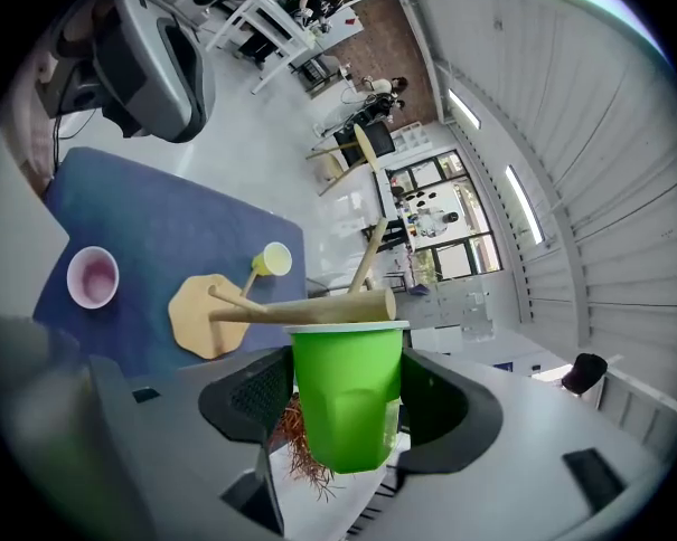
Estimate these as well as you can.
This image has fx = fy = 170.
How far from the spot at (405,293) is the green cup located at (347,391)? 11.7 ft.
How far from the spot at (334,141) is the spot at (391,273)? 9.2 ft.
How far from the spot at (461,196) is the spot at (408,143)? 7.0 ft.
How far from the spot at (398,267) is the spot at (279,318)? 12.0 ft.
